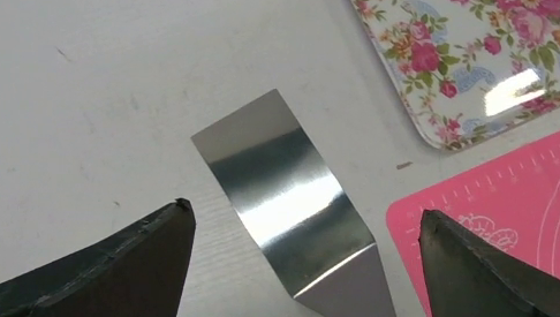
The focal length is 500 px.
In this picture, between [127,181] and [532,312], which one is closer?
[532,312]

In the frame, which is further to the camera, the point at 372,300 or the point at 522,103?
the point at 522,103

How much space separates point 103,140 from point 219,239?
10.6 centimetres

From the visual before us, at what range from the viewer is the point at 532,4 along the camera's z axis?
1.271 feet

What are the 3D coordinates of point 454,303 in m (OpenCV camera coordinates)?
(0.039, 0.032, 0.108)

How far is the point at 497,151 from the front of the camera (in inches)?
14.29

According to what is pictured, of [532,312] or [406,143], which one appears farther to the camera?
[406,143]

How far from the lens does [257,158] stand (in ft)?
1.164

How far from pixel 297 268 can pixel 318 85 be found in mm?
132

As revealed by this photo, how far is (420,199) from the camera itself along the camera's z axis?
353mm

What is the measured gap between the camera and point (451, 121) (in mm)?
364

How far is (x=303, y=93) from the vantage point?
36.7cm

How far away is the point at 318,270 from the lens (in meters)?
0.339

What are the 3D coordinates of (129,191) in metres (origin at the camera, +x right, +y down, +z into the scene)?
(-0.101, 0.023, 0.347)

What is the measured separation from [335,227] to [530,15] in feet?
0.766

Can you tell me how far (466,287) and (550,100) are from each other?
32.7 centimetres

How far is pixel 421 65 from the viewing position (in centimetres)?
37.2

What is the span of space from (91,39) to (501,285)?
35.1cm

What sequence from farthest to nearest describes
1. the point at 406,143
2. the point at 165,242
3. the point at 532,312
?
the point at 406,143, the point at 165,242, the point at 532,312

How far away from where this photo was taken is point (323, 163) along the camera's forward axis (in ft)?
1.168

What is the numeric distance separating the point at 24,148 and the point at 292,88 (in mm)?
187

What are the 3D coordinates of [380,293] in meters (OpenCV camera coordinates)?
(0.070, 0.092, 0.337)

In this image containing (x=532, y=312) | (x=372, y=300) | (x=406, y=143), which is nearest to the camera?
(x=532, y=312)
